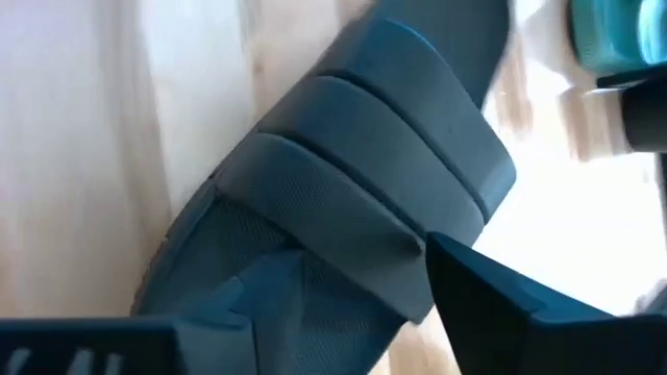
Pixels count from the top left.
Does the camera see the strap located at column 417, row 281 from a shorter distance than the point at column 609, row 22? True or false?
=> True.
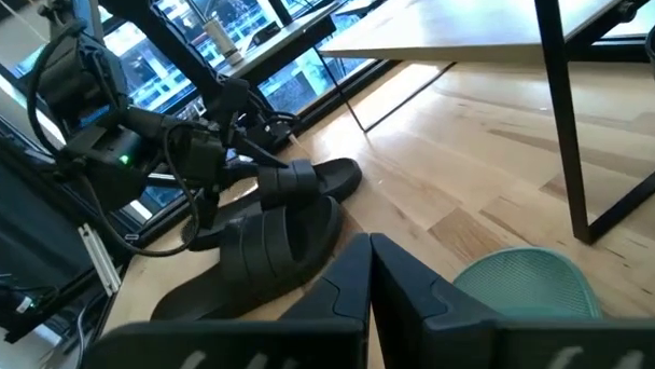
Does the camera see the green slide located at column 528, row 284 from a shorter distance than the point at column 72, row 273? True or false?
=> True.
